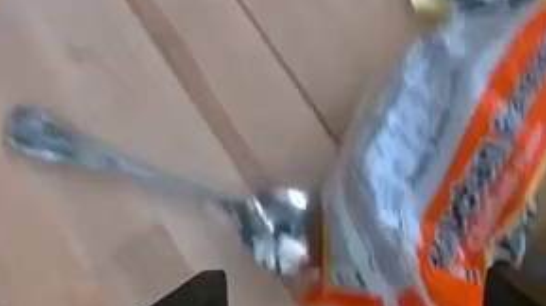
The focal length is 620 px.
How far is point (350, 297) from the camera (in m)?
0.249
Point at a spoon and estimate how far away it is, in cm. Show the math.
Position in the image: (269, 214)
Endpoints: (16, 106), (308, 241)
Size in pixels = √((308 − 16)² + (241 − 106)²) = 322 px
Physical size ≈ 15.3 cm
Depth = focal length × physical size ÷ size in pixels = 620 × 15.3 ÷ 322 = 29.5 cm
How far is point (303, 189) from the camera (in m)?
0.284
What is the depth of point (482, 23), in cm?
20.5
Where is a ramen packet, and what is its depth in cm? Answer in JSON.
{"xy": [429, 189], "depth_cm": 19.8}
